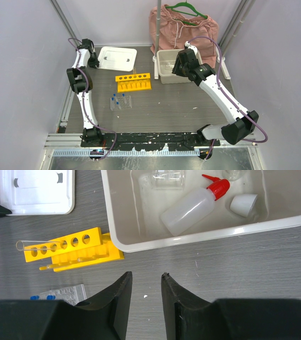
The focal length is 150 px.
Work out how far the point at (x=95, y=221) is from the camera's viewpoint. around 17.0 inches
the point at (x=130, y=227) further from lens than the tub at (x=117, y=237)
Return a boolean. true
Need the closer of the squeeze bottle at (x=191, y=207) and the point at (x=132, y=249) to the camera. the point at (x=132, y=249)
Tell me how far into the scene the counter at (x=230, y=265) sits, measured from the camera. around 13.5 inches
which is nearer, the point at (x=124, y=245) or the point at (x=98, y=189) the point at (x=124, y=245)
